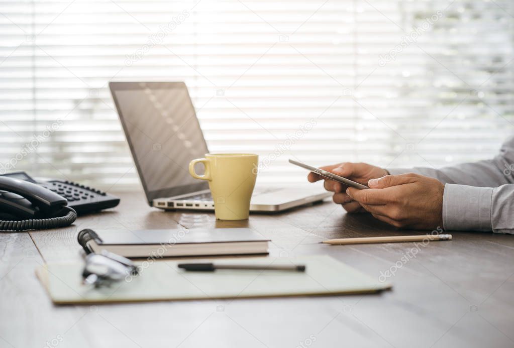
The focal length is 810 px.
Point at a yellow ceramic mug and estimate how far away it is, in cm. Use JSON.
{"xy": [229, 182], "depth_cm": 118.2}
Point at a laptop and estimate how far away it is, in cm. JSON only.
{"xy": [180, 145], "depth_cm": 145.7}
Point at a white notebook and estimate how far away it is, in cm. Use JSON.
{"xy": [213, 283], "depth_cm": 86.0}
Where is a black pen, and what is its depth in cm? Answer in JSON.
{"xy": [240, 266], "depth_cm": 89.9}
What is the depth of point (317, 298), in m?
0.83
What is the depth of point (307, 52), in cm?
184.6
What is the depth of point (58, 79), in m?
1.82
